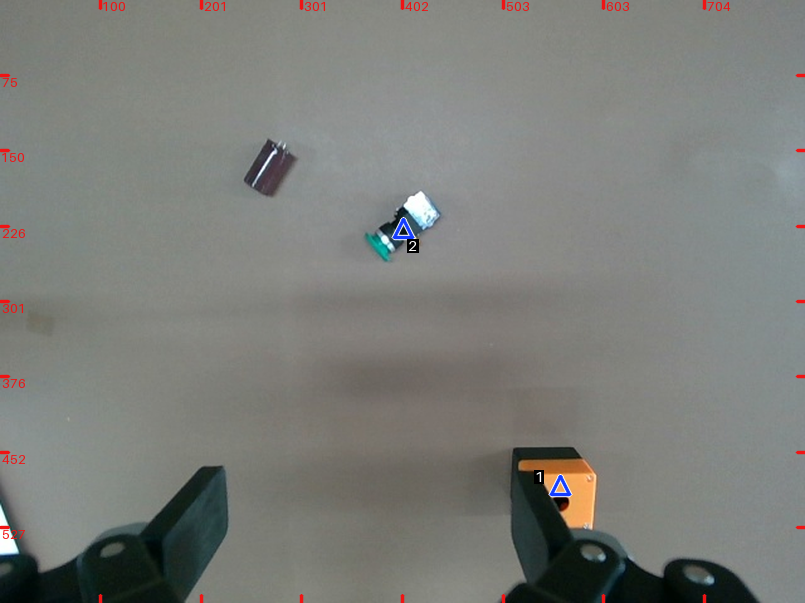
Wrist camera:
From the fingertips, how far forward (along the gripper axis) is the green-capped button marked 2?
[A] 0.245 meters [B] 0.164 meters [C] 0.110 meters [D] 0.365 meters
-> D
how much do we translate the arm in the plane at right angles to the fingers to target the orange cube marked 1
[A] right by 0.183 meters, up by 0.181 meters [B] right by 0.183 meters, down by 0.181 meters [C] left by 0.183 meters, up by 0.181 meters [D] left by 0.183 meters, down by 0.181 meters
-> B
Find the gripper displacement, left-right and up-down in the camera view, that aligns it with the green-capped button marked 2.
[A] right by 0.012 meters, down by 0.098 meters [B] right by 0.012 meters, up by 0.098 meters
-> B
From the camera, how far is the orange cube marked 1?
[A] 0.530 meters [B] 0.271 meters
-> A
